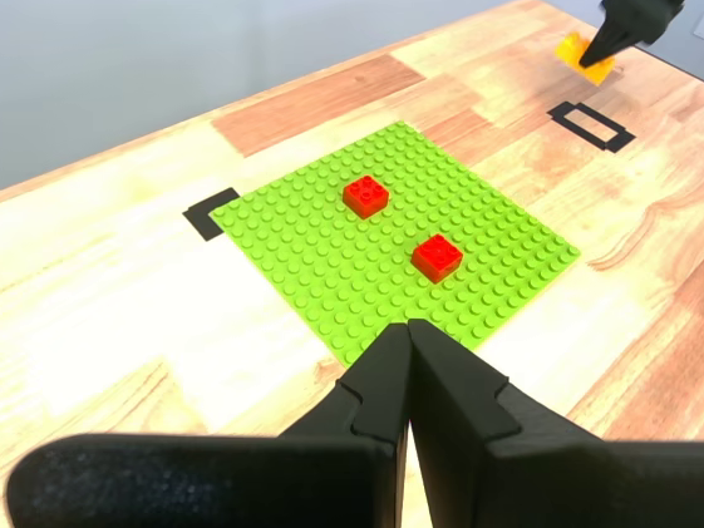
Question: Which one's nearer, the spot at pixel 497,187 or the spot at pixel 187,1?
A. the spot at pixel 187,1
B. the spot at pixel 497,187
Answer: B

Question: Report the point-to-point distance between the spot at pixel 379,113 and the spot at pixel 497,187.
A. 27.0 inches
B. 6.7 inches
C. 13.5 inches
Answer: B

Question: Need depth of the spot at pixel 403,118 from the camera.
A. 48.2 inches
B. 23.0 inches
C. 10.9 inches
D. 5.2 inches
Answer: B

